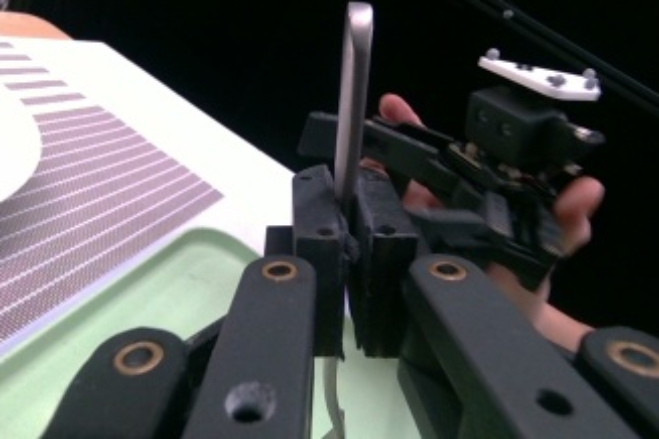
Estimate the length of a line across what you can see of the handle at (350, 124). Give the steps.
Physical size ~ 4.3 cm
Opposite edges: (344, 214), (360, 3)
Size in pixels = sqrt((360 - 344)**2 + (214 - 3)**2) = 212 px
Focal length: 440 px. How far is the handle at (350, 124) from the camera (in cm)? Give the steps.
Depth = focal length * physical size / size in pixels = 440 * 4.3 / 212 = 8.9 cm
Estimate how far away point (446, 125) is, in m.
1.068
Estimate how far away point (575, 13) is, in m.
0.914
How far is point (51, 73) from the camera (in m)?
0.424
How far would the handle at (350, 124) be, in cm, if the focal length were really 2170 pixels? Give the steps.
Depth = focal length * physical size / size in pixels = 2170 * 4.3 / 212 = 44.0 cm
